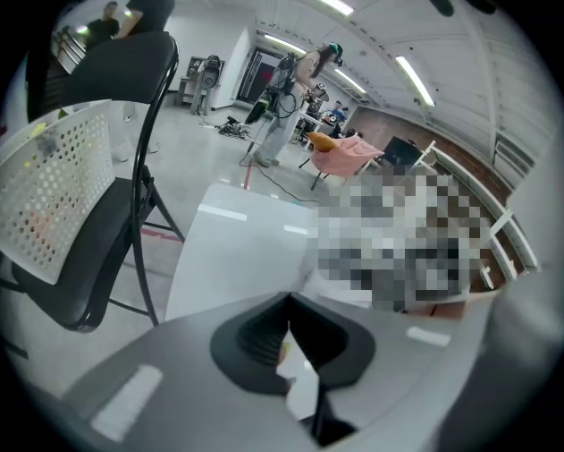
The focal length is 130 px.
[request] Where along the depth axis is the surface at (x=236, y=157), counting from the camera (metres)?
[reply] Roughly 1.40 m.
[request] From this vantage point, how far off is the surface at (x=242, y=105) (metres)?
[reply] Roughly 4.08 m.
[request] Which is closer: the surface at (x=250, y=197), the surface at (x=204, y=140)?
[reply] The surface at (x=250, y=197).
[request] Quick one: the surface at (x=261, y=259) or the surface at (x=221, y=127), which is farther out from the camera?
[reply] The surface at (x=221, y=127).
[request] need distance the surface at (x=221, y=127) to the surface at (x=242, y=105)
Report lengths in metres.
[reply] Roughly 3.94 m.
